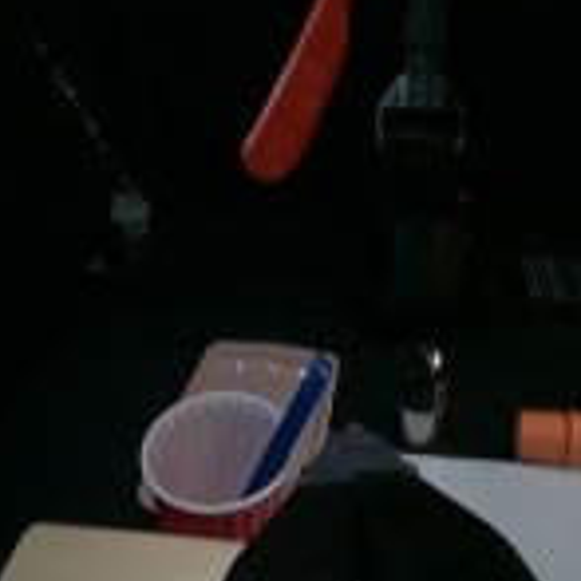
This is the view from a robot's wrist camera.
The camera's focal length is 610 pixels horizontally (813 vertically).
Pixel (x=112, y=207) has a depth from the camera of 825 millimeters.
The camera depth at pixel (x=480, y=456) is 498 millimeters.
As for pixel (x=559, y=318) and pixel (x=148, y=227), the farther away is pixel (x=148, y=227).
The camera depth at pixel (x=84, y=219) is 763 millimeters.
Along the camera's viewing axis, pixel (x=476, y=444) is 510 millimeters out.
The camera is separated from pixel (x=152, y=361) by 613 millimeters.
